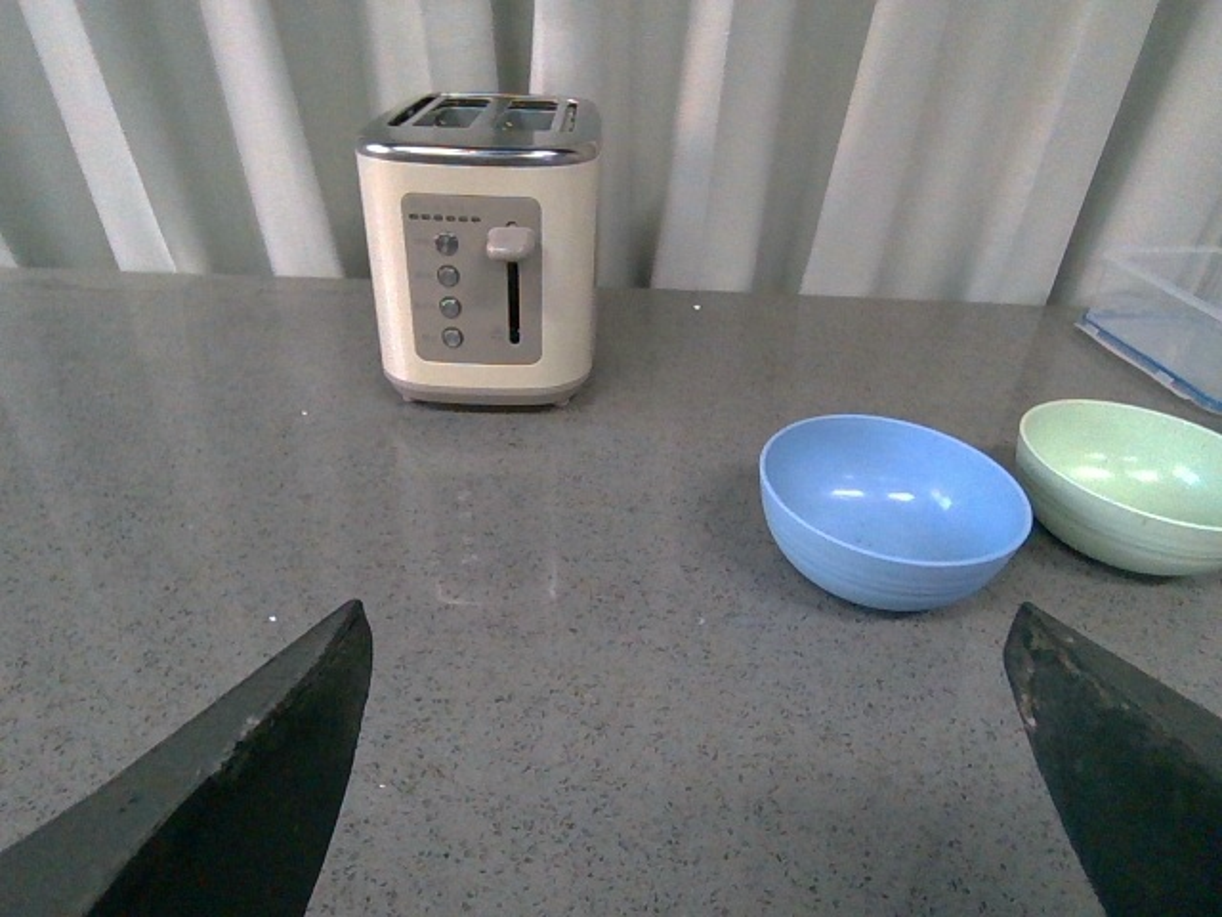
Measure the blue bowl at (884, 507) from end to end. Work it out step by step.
True span ≈ 12.6 cm
Edge pixels: (761, 472), (1011, 555)
Span in the image = sqrt((1011 - 761)^2 + (555 - 472)^2) = 263 px
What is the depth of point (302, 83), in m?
0.683
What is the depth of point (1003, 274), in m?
0.768
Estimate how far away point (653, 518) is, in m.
0.444
